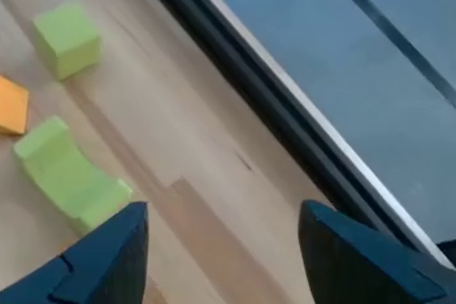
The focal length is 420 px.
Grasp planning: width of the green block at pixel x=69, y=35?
1.4 inches

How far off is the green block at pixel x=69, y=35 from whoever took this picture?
9.7 inches

